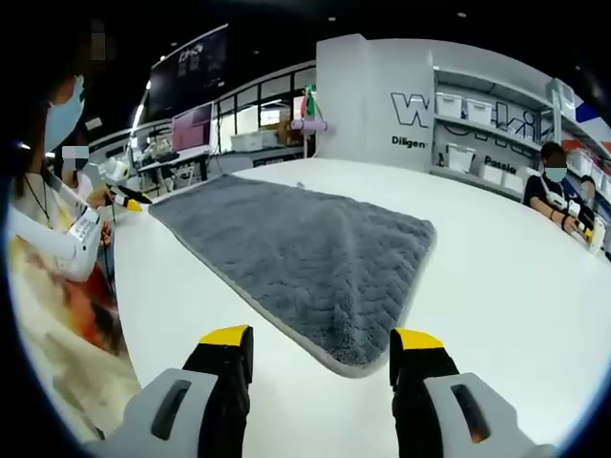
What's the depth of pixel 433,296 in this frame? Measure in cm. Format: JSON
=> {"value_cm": 18.7}
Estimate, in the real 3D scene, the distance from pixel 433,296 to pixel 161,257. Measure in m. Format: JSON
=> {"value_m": 0.384}
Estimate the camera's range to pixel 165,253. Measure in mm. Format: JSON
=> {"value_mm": 264}
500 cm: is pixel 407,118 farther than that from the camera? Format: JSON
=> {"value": false}
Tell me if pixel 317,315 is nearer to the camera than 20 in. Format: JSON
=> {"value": true}
